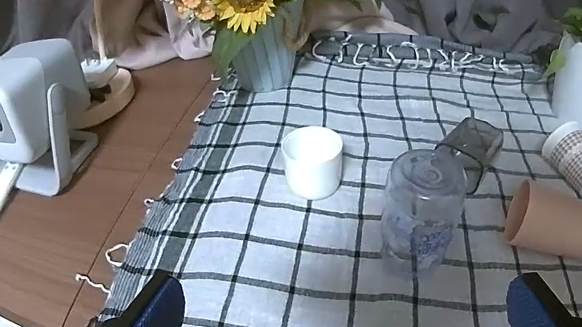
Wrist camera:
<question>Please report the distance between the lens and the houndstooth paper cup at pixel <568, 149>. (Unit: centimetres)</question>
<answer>Approximately 47.1 centimetres.</answer>
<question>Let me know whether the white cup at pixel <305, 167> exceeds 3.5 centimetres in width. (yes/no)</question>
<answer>Yes.</answer>
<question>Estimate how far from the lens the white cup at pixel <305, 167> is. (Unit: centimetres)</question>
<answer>Approximately 42.1 centimetres.</answer>
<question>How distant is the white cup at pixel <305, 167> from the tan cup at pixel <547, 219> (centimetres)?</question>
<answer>Approximately 26.3 centimetres.</answer>
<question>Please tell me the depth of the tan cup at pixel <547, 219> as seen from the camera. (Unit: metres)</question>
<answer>Approximately 0.366 metres.</answer>
